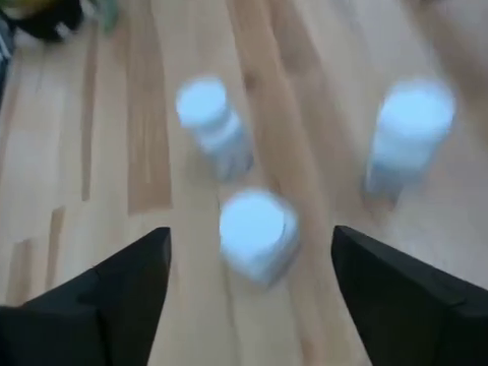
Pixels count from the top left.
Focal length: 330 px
Prompt: What is the direct line distance between the small bottle @ (257,228) and the white bottle @ (208,116)?
Response: 90 millimetres

Prompt: Confirm or deny: the white bottle @ (208,116) is wider than 22 millimetres.
Response: Yes

Prompt: From where this photo was taken, how far away is the white bottle @ (208,116)?
Response: 235 millimetres

Prompt: What depth would a depth sensor at the camera report for the small bottle @ (257,228)?
Response: 192 millimetres

